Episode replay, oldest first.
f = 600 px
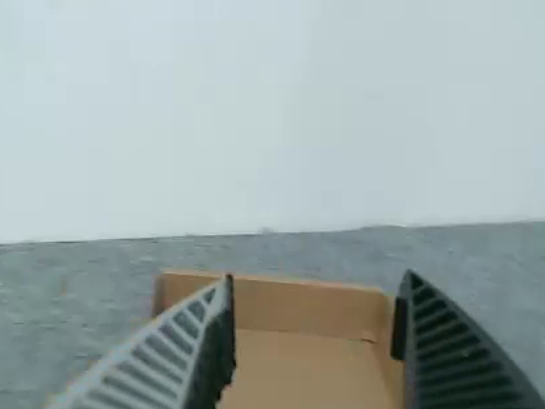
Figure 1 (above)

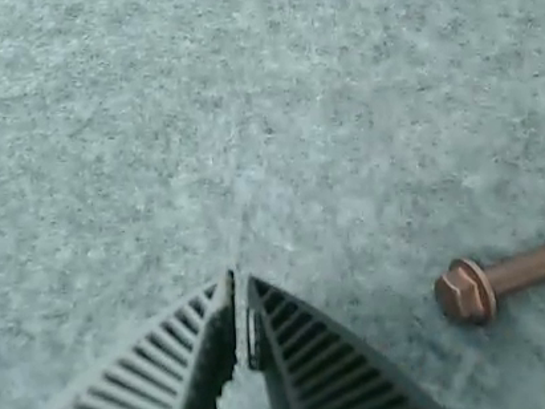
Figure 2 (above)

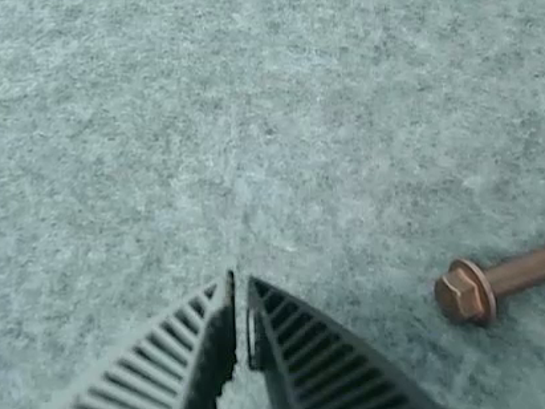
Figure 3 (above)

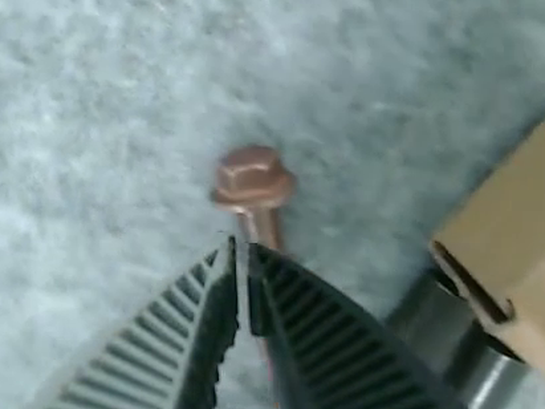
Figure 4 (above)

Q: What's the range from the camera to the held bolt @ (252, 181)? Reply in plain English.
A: It's about 0.140 m away.
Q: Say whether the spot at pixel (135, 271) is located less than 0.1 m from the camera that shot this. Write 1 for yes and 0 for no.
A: 0
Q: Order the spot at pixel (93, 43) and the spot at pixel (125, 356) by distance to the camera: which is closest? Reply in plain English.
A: the spot at pixel (125, 356)
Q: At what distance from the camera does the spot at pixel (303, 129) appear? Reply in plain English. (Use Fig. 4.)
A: Roughly 0.149 m from the viewpoint.
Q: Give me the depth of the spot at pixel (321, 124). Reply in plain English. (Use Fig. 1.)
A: That's 0.527 m.
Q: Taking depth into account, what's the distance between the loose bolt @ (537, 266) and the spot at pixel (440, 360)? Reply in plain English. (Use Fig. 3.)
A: Looks like 0.038 m.
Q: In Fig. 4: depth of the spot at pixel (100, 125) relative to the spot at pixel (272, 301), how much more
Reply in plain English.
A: Something like 0.035 m.
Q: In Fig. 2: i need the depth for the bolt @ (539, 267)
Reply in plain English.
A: Around 0.164 m.
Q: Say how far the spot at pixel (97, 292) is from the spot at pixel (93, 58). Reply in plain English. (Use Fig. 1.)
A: roughly 0.171 m
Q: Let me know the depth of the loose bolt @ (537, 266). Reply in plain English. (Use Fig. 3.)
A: 0.164 m or so.
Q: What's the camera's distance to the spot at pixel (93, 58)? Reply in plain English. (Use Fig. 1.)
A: 0.446 m from the camera.
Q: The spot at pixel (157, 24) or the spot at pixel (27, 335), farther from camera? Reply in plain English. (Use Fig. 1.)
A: The spot at pixel (157, 24) is more distant.
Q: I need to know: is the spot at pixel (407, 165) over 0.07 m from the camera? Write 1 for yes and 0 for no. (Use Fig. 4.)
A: 1
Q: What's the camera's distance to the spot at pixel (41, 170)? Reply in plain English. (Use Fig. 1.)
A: Approximately 0.478 m.
